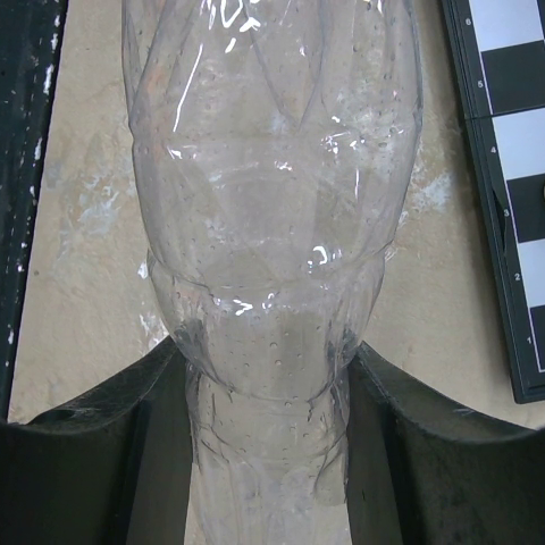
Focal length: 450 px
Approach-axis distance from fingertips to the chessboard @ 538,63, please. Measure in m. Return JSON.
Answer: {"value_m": 0.165}
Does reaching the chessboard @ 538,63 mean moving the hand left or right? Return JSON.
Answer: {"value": "right"}
